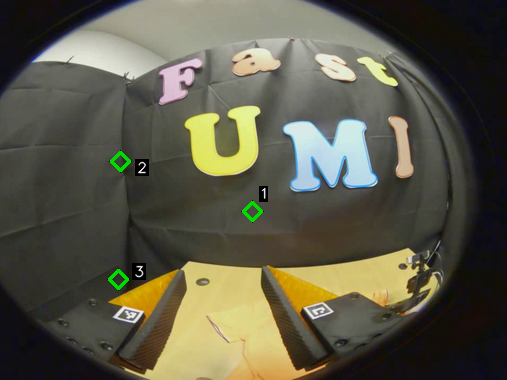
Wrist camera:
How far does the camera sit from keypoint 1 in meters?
0.733 m

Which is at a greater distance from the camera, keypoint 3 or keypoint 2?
keypoint 2

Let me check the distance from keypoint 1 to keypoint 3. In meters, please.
0.936 m

